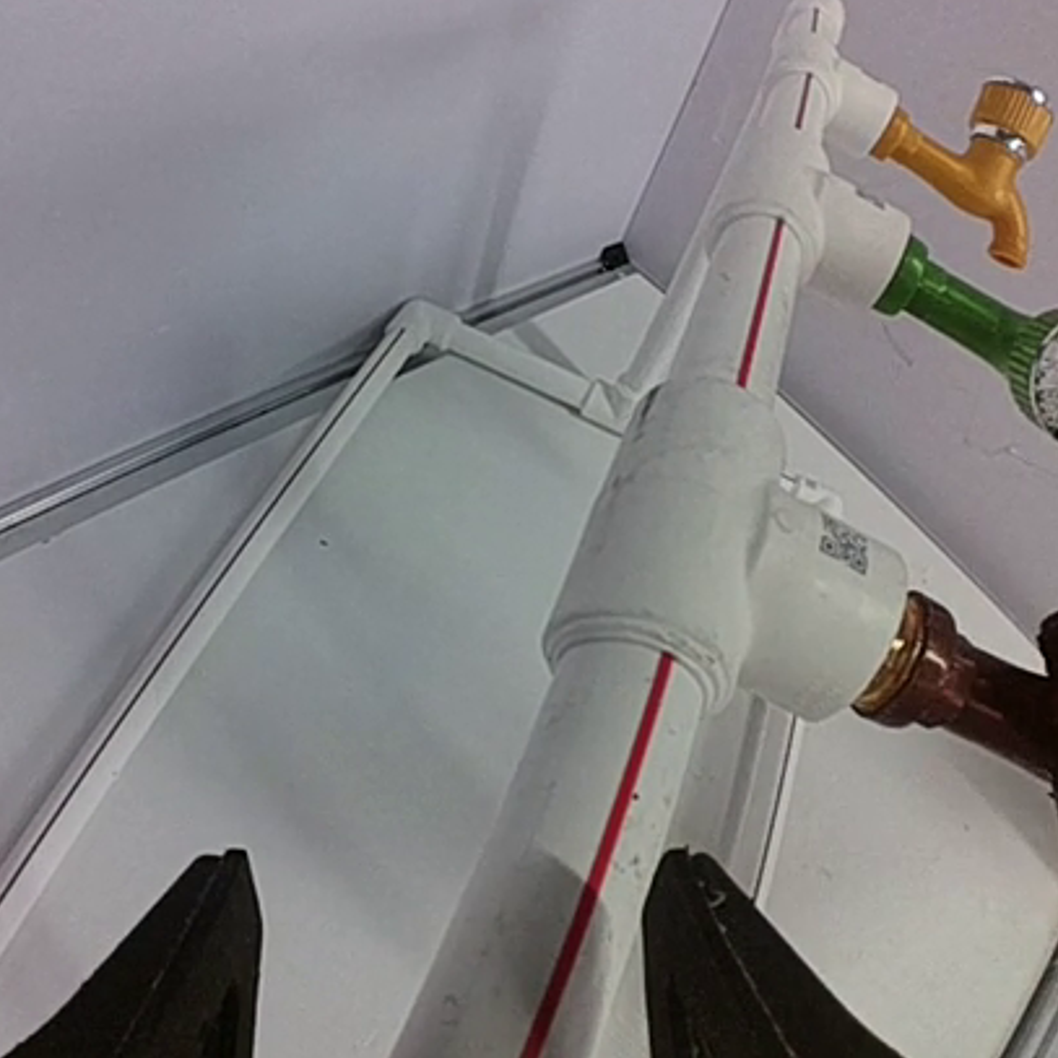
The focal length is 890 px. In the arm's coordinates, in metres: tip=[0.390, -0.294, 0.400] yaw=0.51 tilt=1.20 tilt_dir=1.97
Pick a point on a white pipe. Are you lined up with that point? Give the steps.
White pipe: pixel (534, 952)
Where the gripper would land if lowered vertically: (434, 918)
Error right in the picture ≈ 0.011 m
Error up in the picture ≈ -0.005 m
Picture right, in the arm's axes = (cos(yaw), sin(yaw)) = (cos(0.51), sin(0.51)) = (0.873, 0.488)
Picture up, in the arm's axes = (-sin(yaw), cos(yaw)) = (-0.488, 0.873)
Move = error right × picture right + error up × picture up = 0.011 × (0.873, 0.488) + (-0.005) × (-0.488, 0.873) = (0.012, 0.001) m
New position = tip + move = (0.390, -0.294) + (0.012, 0.001) = (0.402, -0.293) m
Distance to move = √(0.012² + 0.001²) = 0.012 m
Lined up (within 0.02 m)? 0.012 < 0.02, so yes
